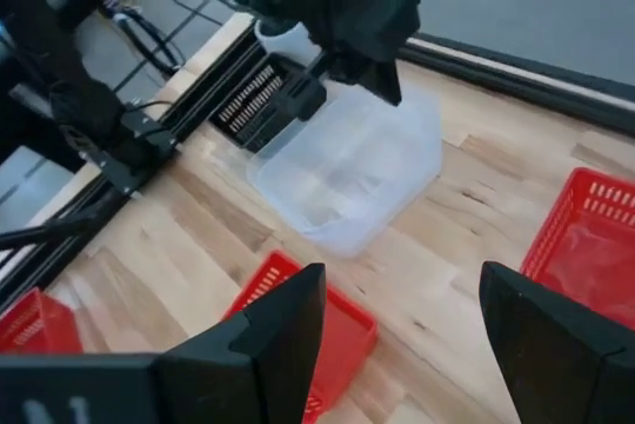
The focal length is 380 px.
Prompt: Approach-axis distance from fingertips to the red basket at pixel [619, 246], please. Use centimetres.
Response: 24.2 cm

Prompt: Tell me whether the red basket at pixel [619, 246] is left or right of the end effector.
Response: Right

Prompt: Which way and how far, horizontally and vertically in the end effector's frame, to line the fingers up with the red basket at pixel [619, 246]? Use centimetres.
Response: Right 23.4 cm; down 10.4 cm

